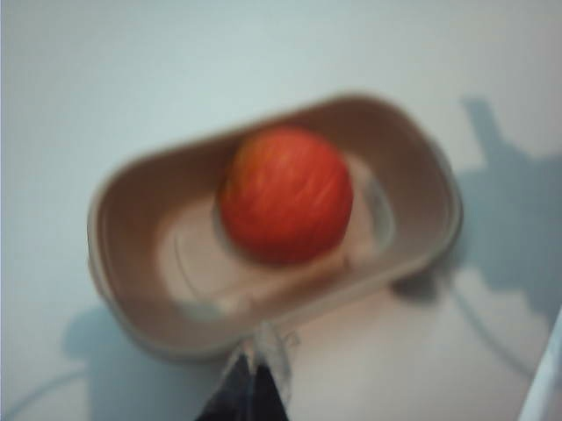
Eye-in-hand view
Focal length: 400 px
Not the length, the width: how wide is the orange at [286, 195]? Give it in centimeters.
Looks like 6.6 centimeters.
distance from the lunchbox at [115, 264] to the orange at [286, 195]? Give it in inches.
~3.6 inches
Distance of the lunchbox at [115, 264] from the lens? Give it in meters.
Roughly 0.197 meters.
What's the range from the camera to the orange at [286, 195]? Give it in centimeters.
It's 18.3 centimeters away.
